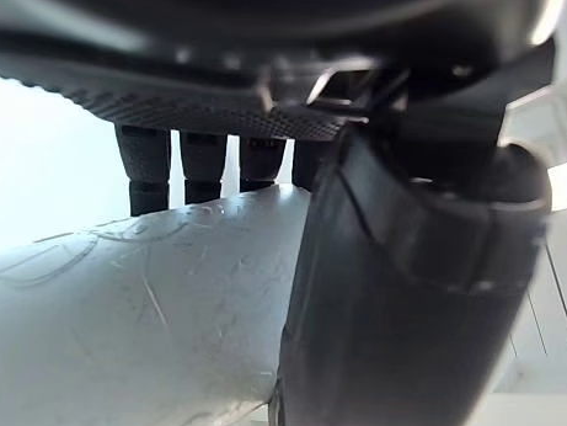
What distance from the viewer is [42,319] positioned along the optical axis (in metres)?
0.080

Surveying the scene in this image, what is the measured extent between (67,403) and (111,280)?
0.028 metres

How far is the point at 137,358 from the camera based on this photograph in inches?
3.30

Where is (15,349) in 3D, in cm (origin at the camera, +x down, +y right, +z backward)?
(2.9, -5.7, -7.7)

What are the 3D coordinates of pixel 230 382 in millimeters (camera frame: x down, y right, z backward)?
(41, -13, -88)

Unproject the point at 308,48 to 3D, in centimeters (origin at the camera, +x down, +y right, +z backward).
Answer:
(-2.3, 0.3, -5.3)

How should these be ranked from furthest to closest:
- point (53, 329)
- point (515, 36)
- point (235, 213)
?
point (235, 213)
point (53, 329)
point (515, 36)

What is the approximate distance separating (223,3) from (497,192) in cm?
4.8

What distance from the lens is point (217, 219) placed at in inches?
4.25

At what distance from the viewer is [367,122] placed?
6.4 cm

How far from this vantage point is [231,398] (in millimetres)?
87

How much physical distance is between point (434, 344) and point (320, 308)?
0.019m

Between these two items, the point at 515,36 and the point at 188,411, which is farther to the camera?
the point at 188,411

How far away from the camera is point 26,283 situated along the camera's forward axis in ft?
0.276

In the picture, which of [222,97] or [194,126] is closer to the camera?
[222,97]

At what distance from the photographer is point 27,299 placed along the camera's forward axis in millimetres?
82

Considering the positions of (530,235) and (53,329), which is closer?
(530,235)

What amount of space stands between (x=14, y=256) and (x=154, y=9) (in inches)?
2.94

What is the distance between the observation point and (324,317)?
2.61 inches

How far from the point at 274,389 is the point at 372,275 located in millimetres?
48

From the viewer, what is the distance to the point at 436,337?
6.1cm

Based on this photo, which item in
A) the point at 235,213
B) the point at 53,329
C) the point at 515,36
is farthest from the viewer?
the point at 235,213
